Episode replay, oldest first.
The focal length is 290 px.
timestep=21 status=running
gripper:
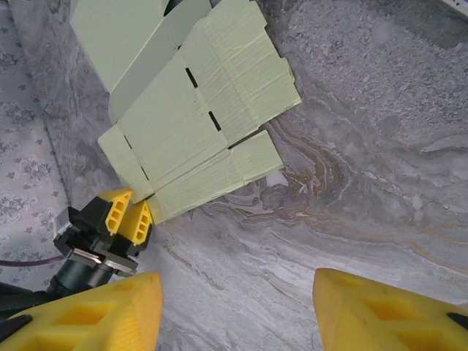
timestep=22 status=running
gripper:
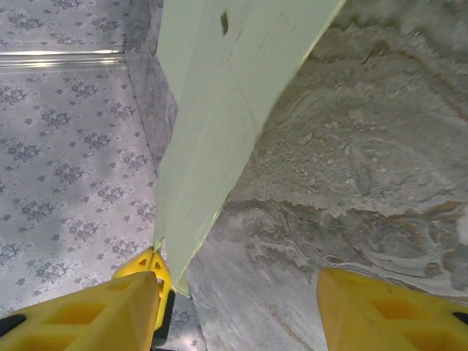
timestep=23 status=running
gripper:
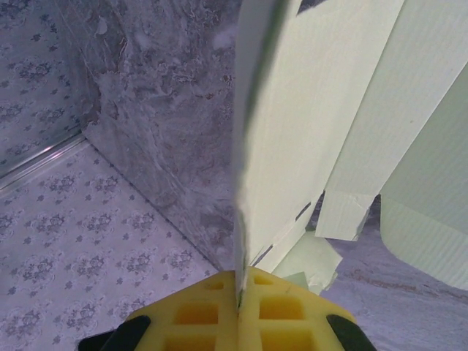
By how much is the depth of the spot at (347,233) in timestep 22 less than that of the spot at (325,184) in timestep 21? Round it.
4 centimetres
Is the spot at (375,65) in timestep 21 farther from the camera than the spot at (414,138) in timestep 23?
Yes
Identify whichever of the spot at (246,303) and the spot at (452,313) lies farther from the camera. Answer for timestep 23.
The spot at (452,313)
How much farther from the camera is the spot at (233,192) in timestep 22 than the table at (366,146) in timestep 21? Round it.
12 centimetres
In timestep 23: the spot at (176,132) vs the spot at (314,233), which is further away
The spot at (176,132)
